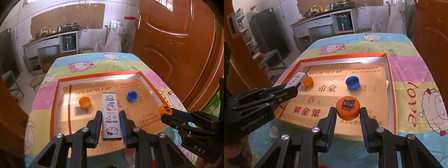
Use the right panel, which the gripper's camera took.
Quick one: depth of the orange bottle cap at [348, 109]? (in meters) 0.118
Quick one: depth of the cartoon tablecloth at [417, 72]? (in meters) 0.242
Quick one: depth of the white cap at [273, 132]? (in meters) 0.174
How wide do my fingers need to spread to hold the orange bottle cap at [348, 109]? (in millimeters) 28
